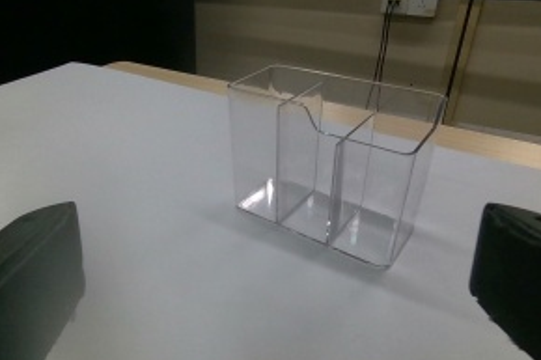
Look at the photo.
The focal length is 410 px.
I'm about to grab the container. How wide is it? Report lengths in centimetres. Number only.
12.8
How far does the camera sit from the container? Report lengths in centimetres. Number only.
24.6
